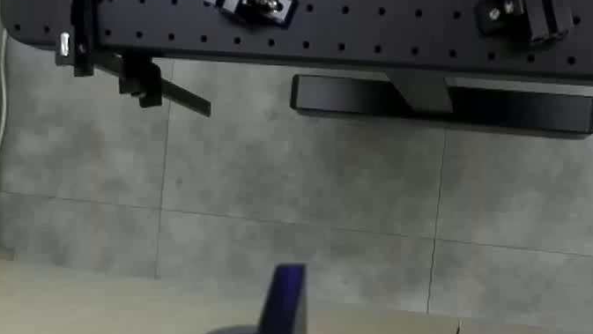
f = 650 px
depth at the spot at (568, 12) (feet) ... 1.5
range to the spot at (323, 45) (feet) ... 1.7
the spot at (568, 12) to the spot at (314, 267) straight line (feet) ... 3.2
depth diff the spot at (60, 156) - the spot at (535, 5) (feet) ... 3.6
